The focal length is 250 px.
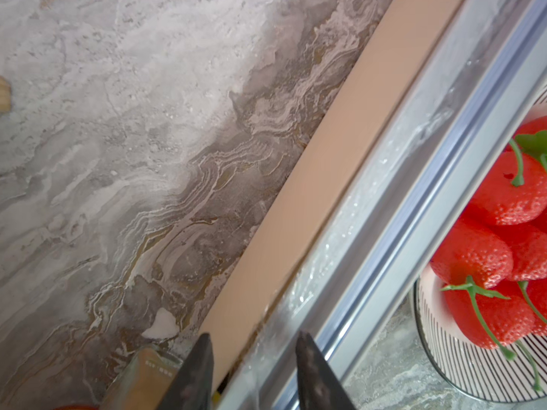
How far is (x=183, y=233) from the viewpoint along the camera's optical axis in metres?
0.142

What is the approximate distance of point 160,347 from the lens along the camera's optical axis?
0.154 metres

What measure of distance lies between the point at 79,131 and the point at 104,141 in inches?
0.47

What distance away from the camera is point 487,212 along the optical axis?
0.147m

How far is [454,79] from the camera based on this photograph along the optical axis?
9.6 centimetres

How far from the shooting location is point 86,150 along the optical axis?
120 millimetres

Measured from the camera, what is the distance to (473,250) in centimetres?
14.5

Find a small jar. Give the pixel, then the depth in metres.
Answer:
(146, 373), 0.136 metres

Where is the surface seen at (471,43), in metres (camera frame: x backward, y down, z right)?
(-0.095, -0.054, 0.070)

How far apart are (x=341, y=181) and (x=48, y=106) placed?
13.8 centimetres

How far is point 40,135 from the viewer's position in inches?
4.49

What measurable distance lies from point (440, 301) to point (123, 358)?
209 millimetres

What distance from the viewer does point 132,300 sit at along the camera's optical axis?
143mm

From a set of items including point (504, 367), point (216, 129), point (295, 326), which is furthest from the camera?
point (504, 367)

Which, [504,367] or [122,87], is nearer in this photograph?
[122,87]

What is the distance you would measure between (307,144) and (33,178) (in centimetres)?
14.1

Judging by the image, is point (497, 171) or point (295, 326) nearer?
point (295, 326)

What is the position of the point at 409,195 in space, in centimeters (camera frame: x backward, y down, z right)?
(-9.8, -0.3, 5.0)
